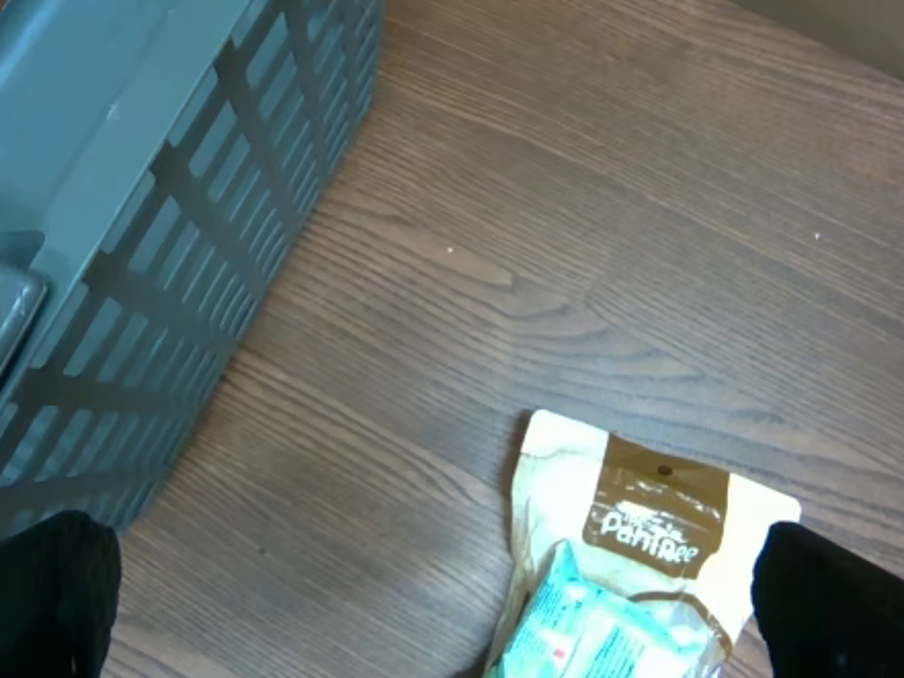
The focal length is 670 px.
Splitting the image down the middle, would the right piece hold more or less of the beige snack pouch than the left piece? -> more
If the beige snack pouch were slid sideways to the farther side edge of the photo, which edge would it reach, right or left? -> left
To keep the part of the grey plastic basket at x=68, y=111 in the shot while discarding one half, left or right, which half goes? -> right
